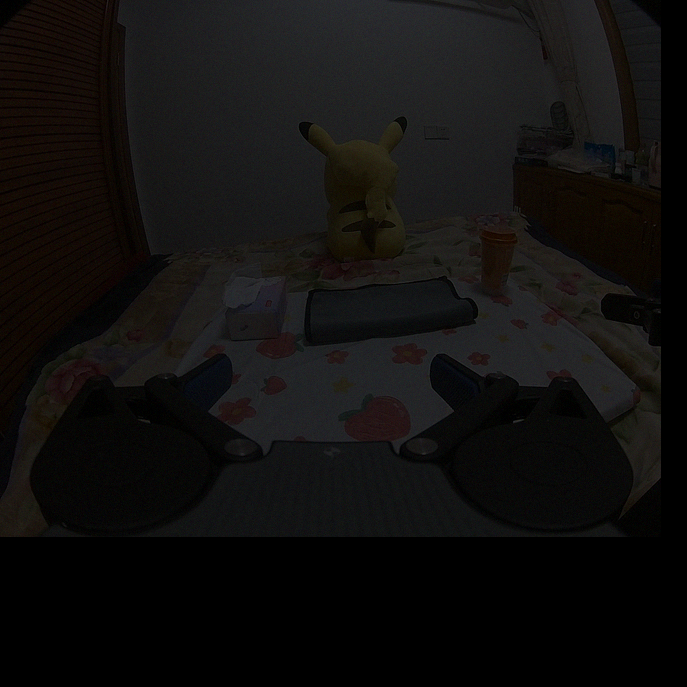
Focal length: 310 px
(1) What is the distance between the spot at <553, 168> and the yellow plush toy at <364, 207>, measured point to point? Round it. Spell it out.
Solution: one hundred forty centimetres
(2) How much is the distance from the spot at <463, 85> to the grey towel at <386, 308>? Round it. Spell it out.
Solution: one hundred eighty-two centimetres
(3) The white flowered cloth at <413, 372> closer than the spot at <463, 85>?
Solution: yes
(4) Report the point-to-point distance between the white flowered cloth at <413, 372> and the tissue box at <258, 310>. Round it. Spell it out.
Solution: twenty-six centimetres
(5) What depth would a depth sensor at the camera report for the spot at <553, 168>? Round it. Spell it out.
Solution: one hundred thirty-seven centimetres
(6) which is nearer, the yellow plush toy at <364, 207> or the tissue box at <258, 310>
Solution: the tissue box
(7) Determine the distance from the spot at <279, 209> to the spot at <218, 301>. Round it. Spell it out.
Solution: one hundred twenty-one centimetres
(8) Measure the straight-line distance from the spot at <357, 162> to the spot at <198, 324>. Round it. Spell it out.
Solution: fifty-seven centimetres
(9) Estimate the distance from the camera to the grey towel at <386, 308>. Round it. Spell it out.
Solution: fifty-five centimetres
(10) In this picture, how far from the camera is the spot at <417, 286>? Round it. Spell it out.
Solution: sixty-four centimetres
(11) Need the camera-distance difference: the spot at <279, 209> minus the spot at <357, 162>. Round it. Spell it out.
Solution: one hundred three centimetres
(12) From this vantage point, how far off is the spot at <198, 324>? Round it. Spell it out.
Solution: sixty centimetres
